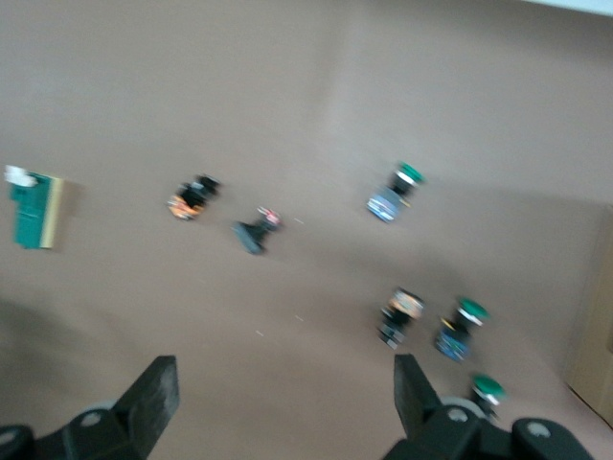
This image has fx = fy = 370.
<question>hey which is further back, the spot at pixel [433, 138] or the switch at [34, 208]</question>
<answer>The switch at [34, 208].</answer>
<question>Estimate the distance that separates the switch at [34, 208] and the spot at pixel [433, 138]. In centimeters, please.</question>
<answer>Approx. 61.9 cm.</answer>
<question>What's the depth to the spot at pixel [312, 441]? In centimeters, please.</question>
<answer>Approx. 56.7 cm.</answer>
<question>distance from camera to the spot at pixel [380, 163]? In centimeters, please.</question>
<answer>Approx. 51.3 cm.</answer>
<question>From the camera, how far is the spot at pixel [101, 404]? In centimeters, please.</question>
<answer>Approx. 63.3 cm.</answer>
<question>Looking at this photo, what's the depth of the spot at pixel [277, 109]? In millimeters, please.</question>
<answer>Approx. 533 mm.</answer>
